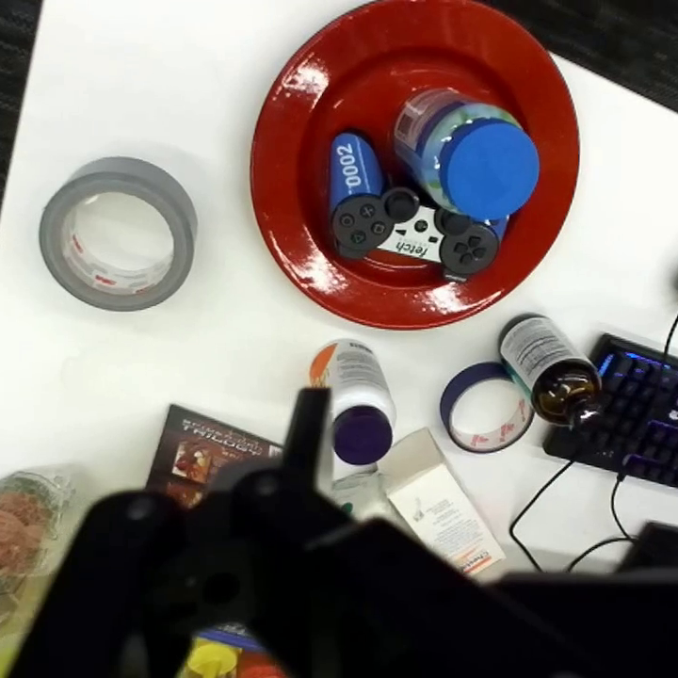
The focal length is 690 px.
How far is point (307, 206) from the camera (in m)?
0.531
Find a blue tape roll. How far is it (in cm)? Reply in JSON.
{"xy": [466, 381], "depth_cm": 63.9}
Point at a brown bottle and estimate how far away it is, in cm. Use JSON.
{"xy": [545, 367], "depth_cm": 55.7}
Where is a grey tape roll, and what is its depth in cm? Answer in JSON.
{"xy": [175, 225], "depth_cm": 48.4}
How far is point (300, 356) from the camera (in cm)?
60.1
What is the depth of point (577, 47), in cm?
129.7
